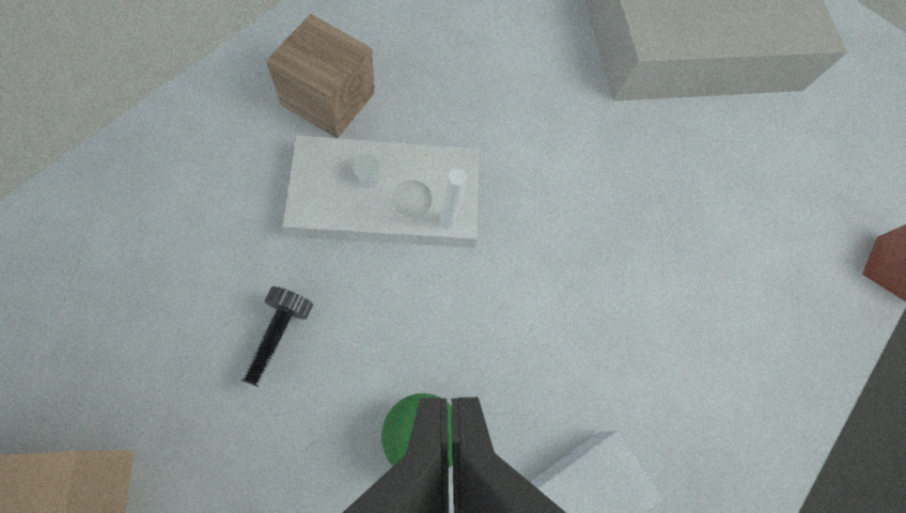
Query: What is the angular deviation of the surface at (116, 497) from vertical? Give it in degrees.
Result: ~0 deg
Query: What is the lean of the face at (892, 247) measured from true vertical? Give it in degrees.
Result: ~0 deg
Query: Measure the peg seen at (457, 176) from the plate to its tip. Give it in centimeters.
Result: ~7 centimetres
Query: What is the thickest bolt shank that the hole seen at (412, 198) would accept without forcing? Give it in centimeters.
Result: ~3 centimetres
